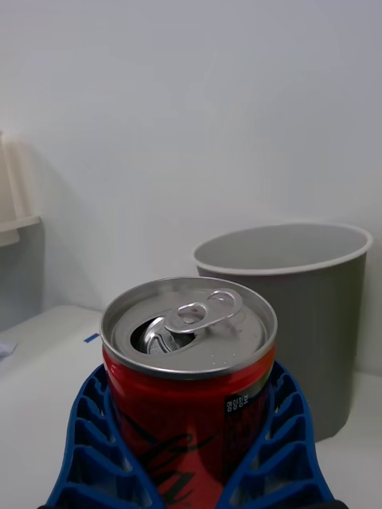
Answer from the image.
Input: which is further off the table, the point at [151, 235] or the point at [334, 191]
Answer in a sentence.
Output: It's the point at [334, 191].
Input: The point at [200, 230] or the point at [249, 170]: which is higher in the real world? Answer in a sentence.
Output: The point at [249, 170] is higher.
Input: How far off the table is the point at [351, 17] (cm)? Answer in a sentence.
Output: Its height is 46.5 cm.
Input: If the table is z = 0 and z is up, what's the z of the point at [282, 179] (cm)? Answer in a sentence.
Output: Its height is 29.3 cm.
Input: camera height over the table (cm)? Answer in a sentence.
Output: The camera is at 33.4 cm.
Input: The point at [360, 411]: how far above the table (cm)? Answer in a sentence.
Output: Its height is 0.0 cm.
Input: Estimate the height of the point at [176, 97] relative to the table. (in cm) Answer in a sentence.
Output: Its height is 44.4 cm.
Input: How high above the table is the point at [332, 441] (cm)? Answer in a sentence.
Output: It's 0.0 cm up.
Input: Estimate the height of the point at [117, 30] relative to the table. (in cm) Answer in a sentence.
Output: It's 57.9 cm up.
